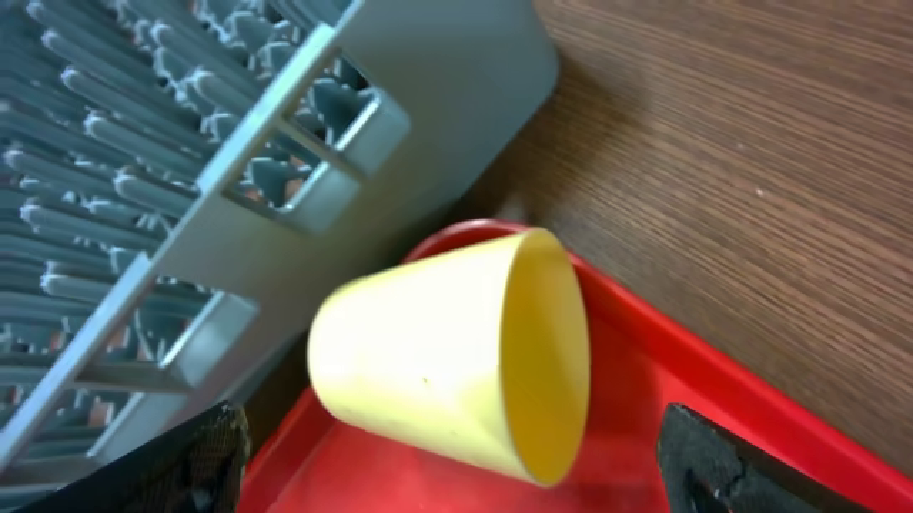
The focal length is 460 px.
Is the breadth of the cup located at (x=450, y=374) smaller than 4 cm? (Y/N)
N.
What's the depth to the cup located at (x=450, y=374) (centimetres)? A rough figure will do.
~12 cm.
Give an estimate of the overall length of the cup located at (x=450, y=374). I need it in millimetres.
~97 mm.
